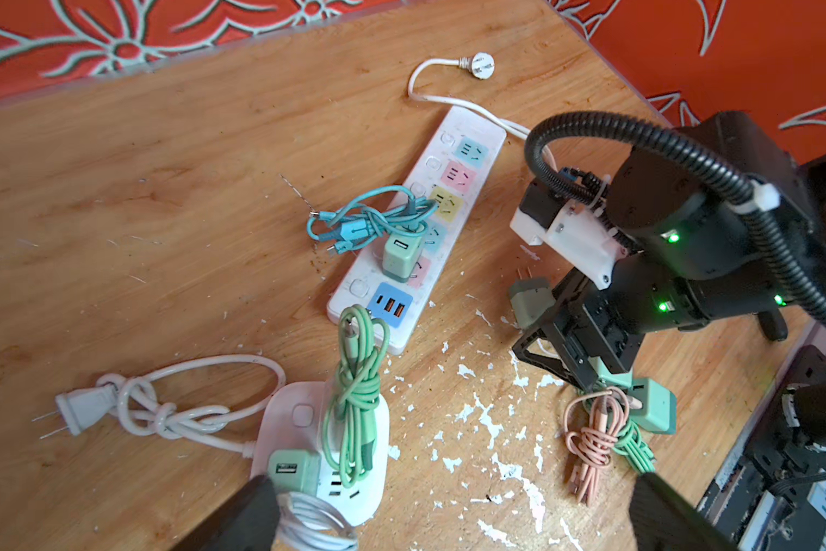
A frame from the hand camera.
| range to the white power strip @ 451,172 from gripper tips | 371 mm |
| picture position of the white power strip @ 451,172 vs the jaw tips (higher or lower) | higher |
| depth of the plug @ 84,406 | 267 mm |
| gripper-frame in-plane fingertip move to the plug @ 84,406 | left by 267 mm; down by 107 mm |
